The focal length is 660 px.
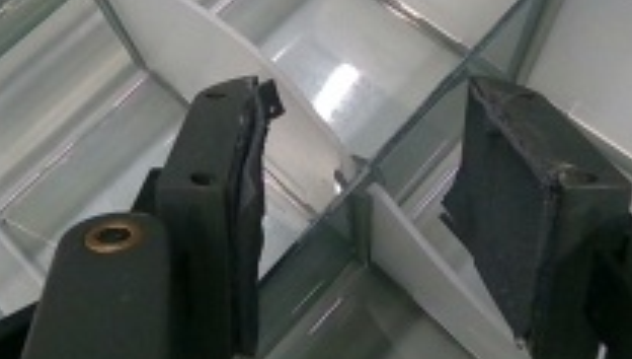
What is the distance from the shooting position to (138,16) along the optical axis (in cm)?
11.6

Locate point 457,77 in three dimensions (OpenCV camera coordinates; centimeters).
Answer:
(1.9, -1.4, 8.9)

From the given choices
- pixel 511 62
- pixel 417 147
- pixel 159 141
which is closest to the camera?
pixel 417 147

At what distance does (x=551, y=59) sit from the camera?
0.405ft

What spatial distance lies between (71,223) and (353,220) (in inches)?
2.72

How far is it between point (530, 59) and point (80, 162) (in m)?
0.10

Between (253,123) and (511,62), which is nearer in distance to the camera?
(253,123)

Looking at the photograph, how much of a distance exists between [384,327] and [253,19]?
7.5 centimetres

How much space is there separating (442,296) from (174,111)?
7.3 cm

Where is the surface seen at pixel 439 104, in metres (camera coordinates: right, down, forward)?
(0.017, -0.010, 0.091)

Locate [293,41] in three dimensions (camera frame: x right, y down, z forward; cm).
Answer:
(-0.5, -3.2, 14.8)

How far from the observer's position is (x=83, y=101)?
0.483ft

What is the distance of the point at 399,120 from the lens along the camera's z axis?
0.14 m

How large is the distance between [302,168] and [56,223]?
54 millimetres

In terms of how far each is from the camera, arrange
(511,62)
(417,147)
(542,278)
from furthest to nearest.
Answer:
1. (511,62)
2. (417,147)
3. (542,278)

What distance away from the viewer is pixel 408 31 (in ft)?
0.48

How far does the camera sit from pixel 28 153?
0.471 feet

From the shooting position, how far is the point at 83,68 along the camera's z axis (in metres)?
0.15

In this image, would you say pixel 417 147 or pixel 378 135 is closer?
pixel 417 147

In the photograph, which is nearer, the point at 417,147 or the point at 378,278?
the point at 417,147

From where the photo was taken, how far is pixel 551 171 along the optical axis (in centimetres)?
6.3

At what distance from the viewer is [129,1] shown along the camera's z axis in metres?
0.12
